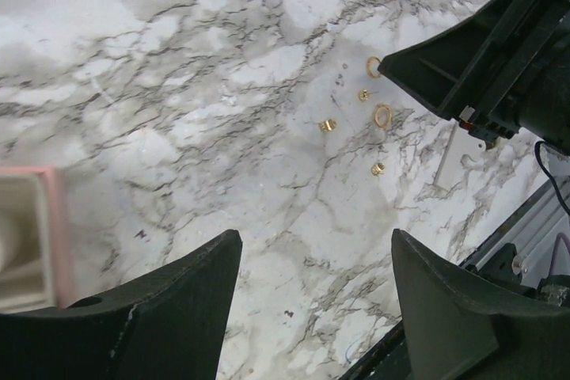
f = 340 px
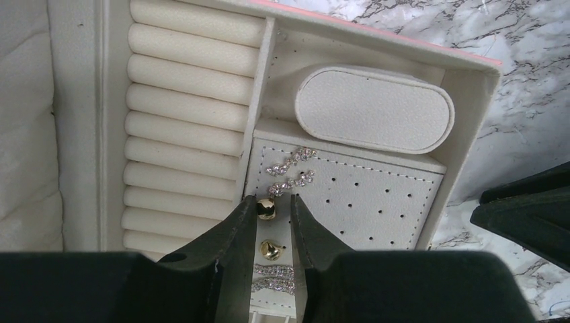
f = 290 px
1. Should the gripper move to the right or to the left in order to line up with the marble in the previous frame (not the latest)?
left
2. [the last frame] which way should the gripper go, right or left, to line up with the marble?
right
